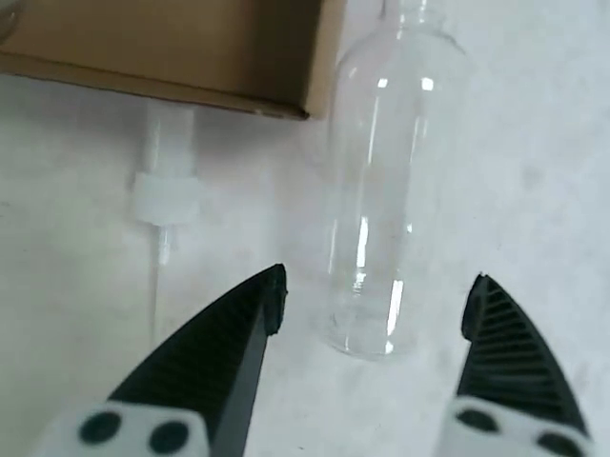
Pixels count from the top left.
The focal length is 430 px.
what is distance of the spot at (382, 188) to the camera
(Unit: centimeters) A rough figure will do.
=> 17 centimeters
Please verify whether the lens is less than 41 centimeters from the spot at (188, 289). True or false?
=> true
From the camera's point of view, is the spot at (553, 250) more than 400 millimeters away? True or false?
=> false
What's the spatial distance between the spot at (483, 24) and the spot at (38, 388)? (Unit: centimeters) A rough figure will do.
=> 24 centimeters
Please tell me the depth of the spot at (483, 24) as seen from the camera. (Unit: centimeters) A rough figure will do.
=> 15 centimeters
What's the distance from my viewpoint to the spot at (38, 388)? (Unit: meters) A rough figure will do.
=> 0.20 meters
